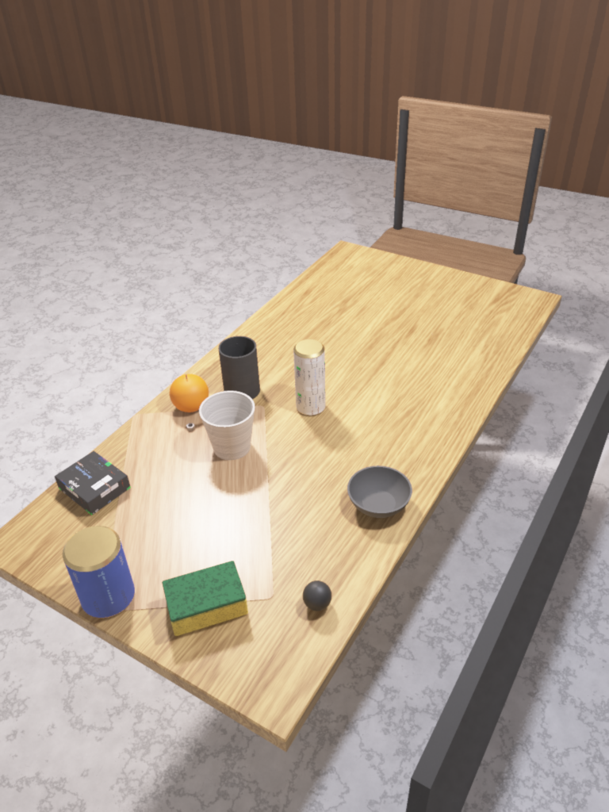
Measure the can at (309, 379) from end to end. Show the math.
True size ~ 13.8 cm
Endpoints: (309, 339), (309, 415)
Apparent size = 415 - 339 = 76 px
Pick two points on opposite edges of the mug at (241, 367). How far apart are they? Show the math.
True size ~ 6.5 cm
Endpoints: (221, 369), (258, 366)
Apparent size = sqrt((258 - 221)**2 + (369 - 366)**2) = 37 px
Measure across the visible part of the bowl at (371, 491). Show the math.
True size ~ 9.8 cm
Endpoints: (347, 491), (411, 491)
Apparent size = 411 - 347 = 64 px
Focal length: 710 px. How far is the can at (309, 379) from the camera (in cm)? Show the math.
Distance from the camera = focal length * true size / apparent size = 710 * 13.8 / 76 = 128.9 cm
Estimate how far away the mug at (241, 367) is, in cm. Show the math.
Distance from the camera = focal length * true size / apparent size = 710 * 6.5 / 37 = 124.7 cm
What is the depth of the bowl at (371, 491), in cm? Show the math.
Distance from the camera = focal length * true size / apparent size = 710 * 9.8 / 64 = 108.7 cm
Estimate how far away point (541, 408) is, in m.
2.253
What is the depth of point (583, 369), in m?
2.400
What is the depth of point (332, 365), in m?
1.382
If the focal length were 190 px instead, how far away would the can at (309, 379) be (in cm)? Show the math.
Distance from the camera = focal length * true size / apparent size = 190 * 13.8 / 76 = 34.5 cm
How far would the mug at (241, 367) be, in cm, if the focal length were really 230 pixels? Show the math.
Distance from the camera = focal length * true size / apparent size = 230 * 6.5 / 37 = 40.4 cm
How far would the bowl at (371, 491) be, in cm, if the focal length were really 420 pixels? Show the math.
Distance from the camera = focal length * true size / apparent size = 420 * 9.8 / 64 = 64.3 cm
